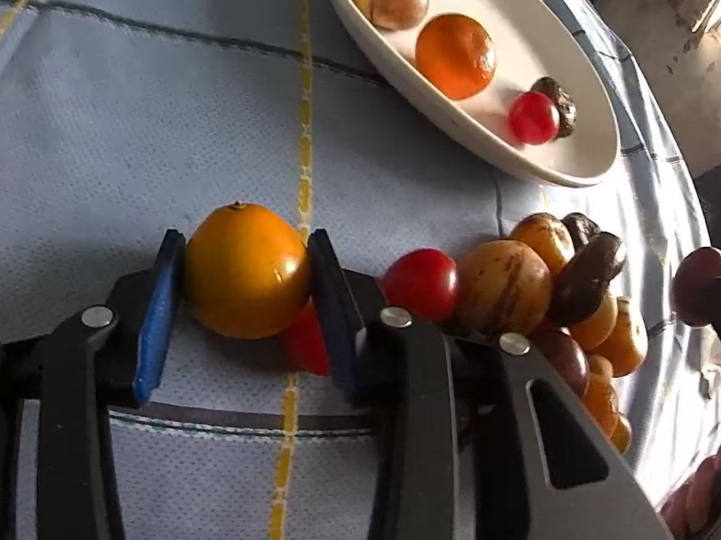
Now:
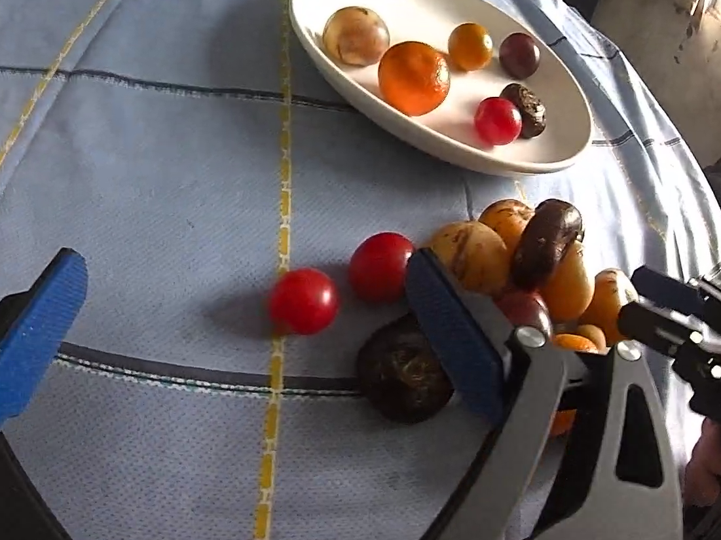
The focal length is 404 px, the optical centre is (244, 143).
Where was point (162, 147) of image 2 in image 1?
[154, 110]
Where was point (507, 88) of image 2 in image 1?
[541, 82]
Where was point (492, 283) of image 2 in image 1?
[535, 320]
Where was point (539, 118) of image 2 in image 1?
[571, 120]
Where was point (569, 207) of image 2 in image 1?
[617, 241]
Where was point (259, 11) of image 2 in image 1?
out of view
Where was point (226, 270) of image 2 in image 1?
hidden
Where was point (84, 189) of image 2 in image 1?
[52, 162]
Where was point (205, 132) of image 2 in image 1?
[208, 93]
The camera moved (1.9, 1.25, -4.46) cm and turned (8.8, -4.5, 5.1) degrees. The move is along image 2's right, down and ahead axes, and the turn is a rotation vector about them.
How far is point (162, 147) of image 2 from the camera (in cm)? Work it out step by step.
In image 1: (154, 110)
Lens distortion: small
With the camera's turn undone = (154, 110) rotated by (-8.8, 4.5, -5.1) degrees = (187, 179)
Parallax in y = 179 - 147 = 32 px
Pixels from centre = 179 - 143 = 36 px
Depth = (focal length × move down - pixels from centre × move ahead) / parallax = (404 × 1.25 - 36 × (-4.46)) / 32 = (505 - (-160.56)) / 32 = 665.56 / 32 = 20.8 cm
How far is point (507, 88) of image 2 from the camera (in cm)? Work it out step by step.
In image 1: (541, 82)
Lens distortion: too large to triangulate
Depth ≈ 24.4 cm
